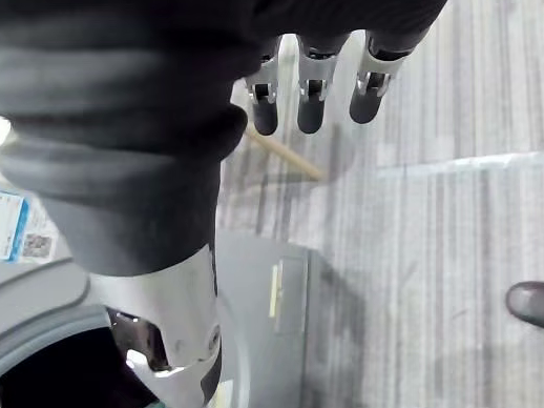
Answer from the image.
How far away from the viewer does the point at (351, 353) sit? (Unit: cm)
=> 60.4
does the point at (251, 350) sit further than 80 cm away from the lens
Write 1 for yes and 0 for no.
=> 0
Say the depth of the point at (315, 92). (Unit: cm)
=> 15.9
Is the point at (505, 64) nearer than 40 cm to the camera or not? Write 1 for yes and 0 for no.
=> 0
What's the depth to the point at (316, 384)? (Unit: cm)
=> 62.7
